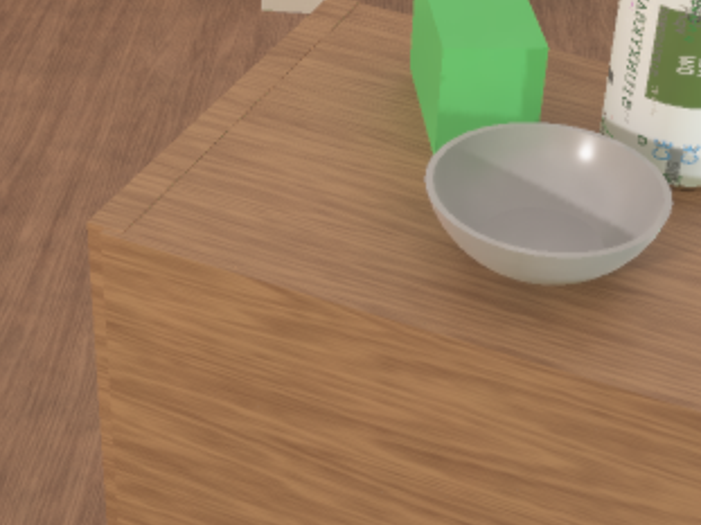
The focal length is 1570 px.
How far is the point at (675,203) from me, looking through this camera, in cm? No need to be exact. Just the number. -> 66
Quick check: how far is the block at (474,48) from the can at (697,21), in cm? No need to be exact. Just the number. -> 9
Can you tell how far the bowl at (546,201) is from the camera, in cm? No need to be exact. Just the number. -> 65
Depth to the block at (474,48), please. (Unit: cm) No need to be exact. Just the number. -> 65
